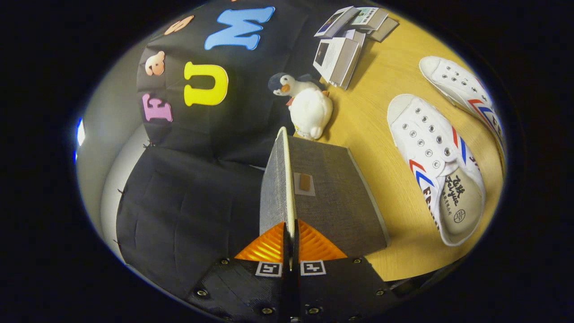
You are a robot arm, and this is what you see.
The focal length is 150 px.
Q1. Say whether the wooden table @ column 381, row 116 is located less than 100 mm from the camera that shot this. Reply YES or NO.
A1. NO

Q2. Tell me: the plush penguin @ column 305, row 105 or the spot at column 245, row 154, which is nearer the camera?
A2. The plush penguin @ column 305, row 105, it seems.

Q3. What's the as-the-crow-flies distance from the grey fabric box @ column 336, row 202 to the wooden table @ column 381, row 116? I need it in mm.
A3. Looks like 224 mm.

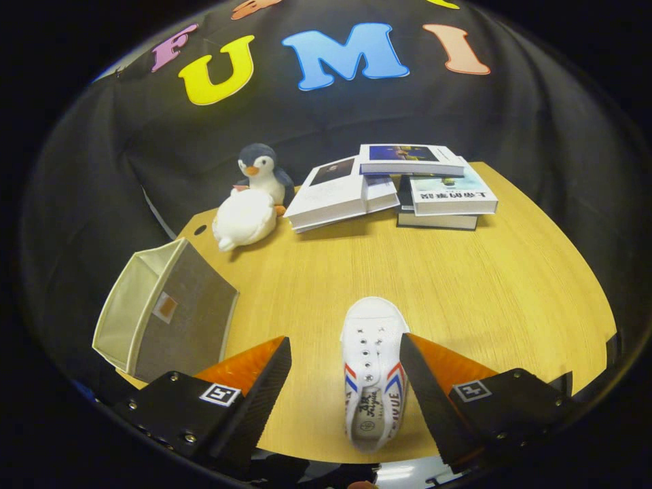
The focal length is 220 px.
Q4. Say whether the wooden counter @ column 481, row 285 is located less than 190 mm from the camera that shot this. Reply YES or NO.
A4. NO

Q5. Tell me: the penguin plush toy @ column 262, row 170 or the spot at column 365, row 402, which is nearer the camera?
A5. The spot at column 365, row 402, it seems.

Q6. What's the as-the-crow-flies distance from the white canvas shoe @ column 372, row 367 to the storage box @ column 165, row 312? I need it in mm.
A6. Looks like 280 mm.

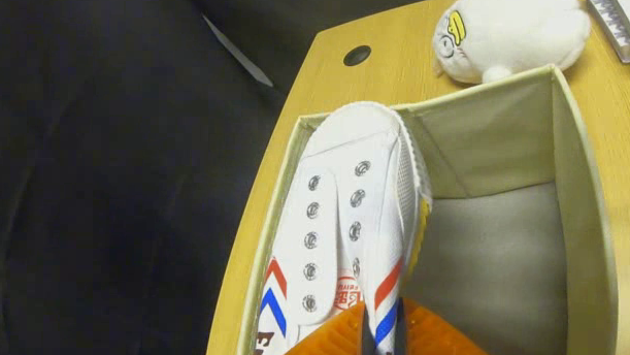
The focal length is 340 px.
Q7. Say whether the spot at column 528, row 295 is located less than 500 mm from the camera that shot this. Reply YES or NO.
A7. YES

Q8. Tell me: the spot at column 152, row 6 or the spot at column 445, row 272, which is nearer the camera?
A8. The spot at column 445, row 272, it seems.

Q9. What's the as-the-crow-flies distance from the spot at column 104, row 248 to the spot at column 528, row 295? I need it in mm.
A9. Looks like 771 mm.

